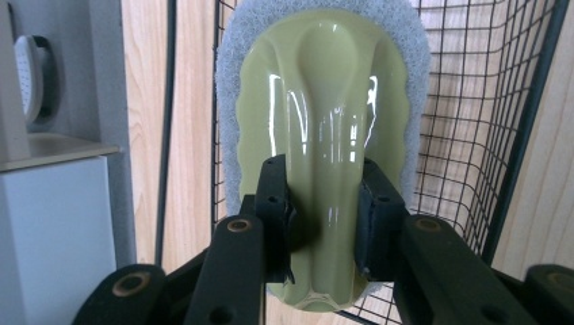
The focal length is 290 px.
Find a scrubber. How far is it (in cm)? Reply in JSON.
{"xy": [324, 60], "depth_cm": 7.8}
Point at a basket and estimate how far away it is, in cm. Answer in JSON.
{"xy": [493, 37], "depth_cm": 16.7}
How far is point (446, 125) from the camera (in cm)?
18.6
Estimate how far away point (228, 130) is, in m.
0.114
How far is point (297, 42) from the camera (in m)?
0.079
